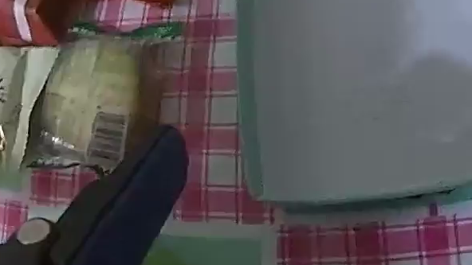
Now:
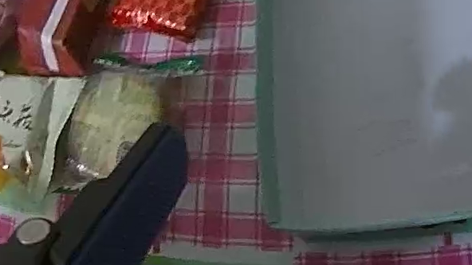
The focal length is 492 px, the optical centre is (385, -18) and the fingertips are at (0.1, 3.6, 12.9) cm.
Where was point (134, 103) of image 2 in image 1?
[109, 73]
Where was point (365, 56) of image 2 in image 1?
[347, 23]
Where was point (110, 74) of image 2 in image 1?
[85, 43]
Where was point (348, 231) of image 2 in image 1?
[332, 202]
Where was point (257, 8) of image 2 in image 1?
out of view
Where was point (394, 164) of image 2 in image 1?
[377, 133]
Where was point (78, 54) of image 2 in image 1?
[52, 23]
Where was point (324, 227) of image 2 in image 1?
[307, 199]
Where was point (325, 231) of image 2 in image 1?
[309, 202]
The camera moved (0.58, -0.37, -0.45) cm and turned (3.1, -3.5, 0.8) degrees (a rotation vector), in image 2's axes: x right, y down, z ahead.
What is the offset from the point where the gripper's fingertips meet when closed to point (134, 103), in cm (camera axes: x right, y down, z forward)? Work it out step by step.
In image 1: (109, 73)
Lens distortion: too large to triangulate
Depth ≈ 18.9 cm
Right of the camera ≈ -10.9 cm
Down from the camera ≈ 5.3 cm
From the fingertips = (right, down, depth) - fingertips = (-10.9, 5.3, 18.9) - (0.1, 3.6, 12.9) = (-11.0, 1.7, 6.0) cm
Between the fingers? no
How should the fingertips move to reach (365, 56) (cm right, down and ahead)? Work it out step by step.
In image 1: (347, 23)
Lens distortion: small
Without the rotation = (347, 23) rotated by (-3.1, 3.5, -0.8) degrees = (378, 50)
Disparity in x = 378 - 365 = 13 px
Pixels from centre = 378 - 385 = -7 px
Depth = (focal length * move right - pixels from centre * move ahead) / disparity = (492 * 0.58 - (-7) * (-0.45)) / 13 = (285.36 - 3.15) / 13 = 282.21 / 13 = 21.7 cm
Right of the camera = (x - centre x) * depth / focal length = (365 - 385) * 21.7 / 492 = -0.9 cm
Down from the camera = (y - centre y) * depth / focal length = (56 - (-18)) * 21.7 / 492 = 3.3 cm
From the fingertips = (right, down, depth) - fingertips = (-0.9, 3.3, 21.7) - (0.1, 3.6, 12.9) = (-1.0, -0.3, 8.8) cm
Between the fingers? no
